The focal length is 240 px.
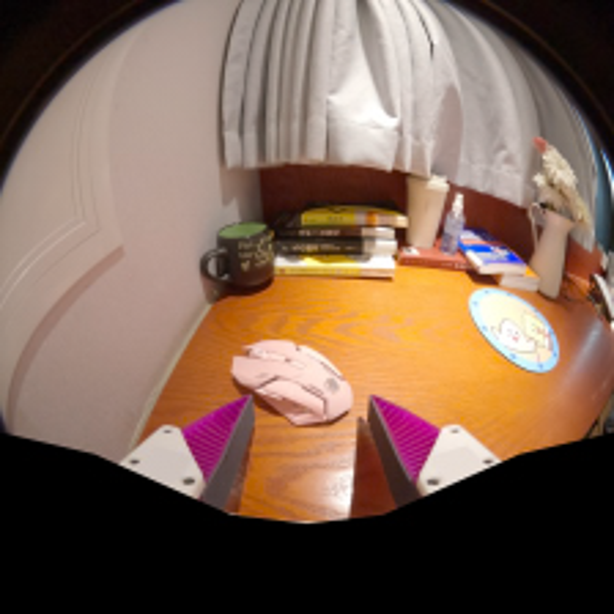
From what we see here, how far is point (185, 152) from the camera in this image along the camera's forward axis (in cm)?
23.1

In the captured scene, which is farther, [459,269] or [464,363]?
[459,269]

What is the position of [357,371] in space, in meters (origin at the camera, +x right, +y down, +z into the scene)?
(0.054, 0.071, 0.250)

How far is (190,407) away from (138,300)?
123 mm

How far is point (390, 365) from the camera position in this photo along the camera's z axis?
0.831 feet

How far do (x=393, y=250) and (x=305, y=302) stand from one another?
0.19 meters

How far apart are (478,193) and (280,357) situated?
637mm

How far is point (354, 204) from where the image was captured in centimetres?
50.3

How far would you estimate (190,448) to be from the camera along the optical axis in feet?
0.27

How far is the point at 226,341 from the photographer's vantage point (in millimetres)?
294

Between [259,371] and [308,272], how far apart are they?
23.4 cm

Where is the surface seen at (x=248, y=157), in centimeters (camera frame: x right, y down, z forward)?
(-10.7, -26.8, 36.3)

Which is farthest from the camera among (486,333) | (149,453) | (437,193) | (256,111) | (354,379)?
(437,193)

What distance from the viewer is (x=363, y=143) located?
274mm

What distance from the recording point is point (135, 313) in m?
0.20

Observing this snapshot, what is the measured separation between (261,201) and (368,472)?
59.5 centimetres

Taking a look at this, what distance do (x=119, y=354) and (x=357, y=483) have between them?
0.788 ft

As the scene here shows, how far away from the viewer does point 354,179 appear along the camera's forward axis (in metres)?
0.50

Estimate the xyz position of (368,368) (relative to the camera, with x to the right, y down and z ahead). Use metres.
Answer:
(0.067, 0.069, 0.253)

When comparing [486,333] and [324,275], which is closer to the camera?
[486,333]

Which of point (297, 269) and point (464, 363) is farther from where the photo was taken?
point (297, 269)

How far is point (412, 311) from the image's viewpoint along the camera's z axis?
0.33m

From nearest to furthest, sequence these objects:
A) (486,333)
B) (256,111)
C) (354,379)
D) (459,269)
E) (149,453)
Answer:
(149,453) < (354,379) < (486,333) < (256,111) < (459,269)
